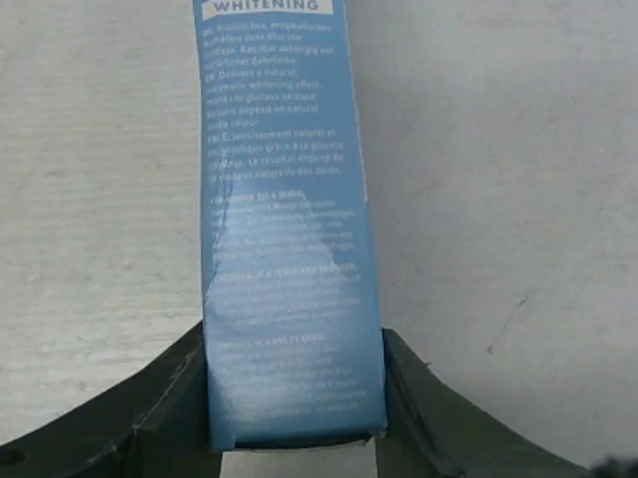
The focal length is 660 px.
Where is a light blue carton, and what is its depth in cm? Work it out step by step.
Pixel: (286, 243)
Edges: (204, 156), (360, 145)
Size in pixels = √((360 - 204)² + (156 - 145)²) = 156 px
True size ≈ 2.9 cm
Depth = focal length · true size / size in pixels = 660 · 2.9 / 156 = 12.3 cm
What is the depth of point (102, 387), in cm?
19.7
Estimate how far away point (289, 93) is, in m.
0.124
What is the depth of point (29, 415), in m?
0.194
